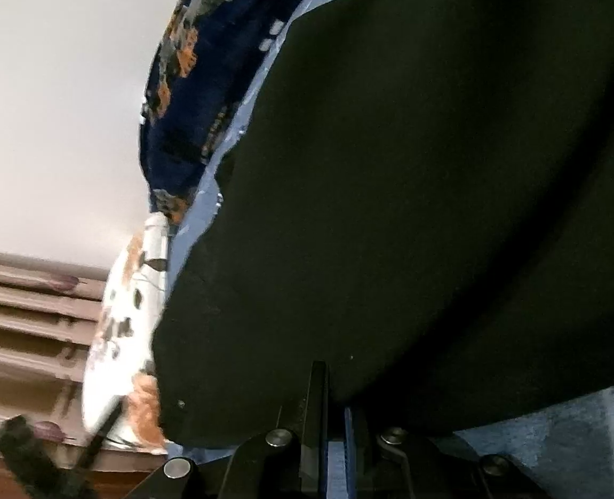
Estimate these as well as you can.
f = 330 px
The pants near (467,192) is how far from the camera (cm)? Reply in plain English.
That's 8.3 centimeters.
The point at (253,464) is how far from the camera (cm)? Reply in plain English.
That's 6.3 centimeters.
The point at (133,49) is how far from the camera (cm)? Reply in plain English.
That's 49.5 centimeters.
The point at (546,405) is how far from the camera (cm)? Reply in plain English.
That's 5.9 centimeters.
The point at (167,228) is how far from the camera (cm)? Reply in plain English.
That's 74.6 centimeters.
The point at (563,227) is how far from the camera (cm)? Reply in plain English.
That's 6.2 centimeters.
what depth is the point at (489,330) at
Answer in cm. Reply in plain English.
Maybe 7.5 centimeters.
